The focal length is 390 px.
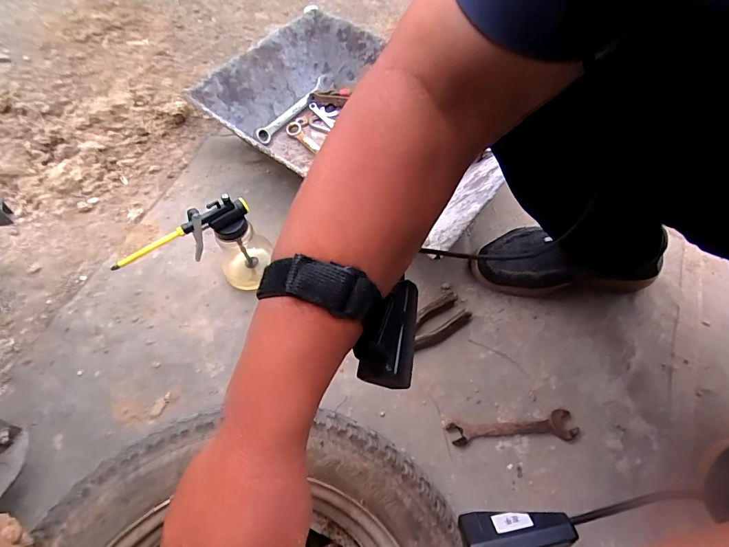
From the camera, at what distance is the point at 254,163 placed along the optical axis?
682 millimetres

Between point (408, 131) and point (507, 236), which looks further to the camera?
point (507, 236)

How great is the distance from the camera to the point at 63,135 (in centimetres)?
70.0

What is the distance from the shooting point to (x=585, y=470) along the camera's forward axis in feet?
1.58

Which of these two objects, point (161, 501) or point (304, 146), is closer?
point (161, 501)

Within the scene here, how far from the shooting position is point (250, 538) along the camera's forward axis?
0.655 feet

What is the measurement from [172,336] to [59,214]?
0.30 metres

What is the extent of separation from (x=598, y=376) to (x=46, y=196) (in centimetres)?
88.7

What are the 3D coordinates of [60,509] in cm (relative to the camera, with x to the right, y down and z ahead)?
(-26.2, 20.4, 34.0)

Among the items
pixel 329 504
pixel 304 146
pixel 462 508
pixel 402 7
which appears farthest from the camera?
pixel 402 7

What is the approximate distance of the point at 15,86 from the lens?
2.459 ft

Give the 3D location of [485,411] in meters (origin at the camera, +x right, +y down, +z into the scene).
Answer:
(0.157, 0.178, 0.507)

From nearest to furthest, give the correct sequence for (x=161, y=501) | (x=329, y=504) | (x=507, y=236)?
(x=161, y=501) < (x=329, y=504) < (x=507, y=236)

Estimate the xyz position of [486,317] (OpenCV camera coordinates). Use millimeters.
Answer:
(177, 63, 569)

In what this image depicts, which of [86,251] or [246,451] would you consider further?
[86,251]

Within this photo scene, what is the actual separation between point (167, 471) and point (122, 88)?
734 millimetres

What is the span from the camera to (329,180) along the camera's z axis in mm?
216

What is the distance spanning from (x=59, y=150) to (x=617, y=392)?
38.18 inches

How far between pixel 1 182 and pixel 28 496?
1.637 ft

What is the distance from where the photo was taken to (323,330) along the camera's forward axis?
208 millimetres

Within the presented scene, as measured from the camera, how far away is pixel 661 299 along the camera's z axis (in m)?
0.59

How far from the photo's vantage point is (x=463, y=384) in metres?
0.52

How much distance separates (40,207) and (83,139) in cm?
14.8
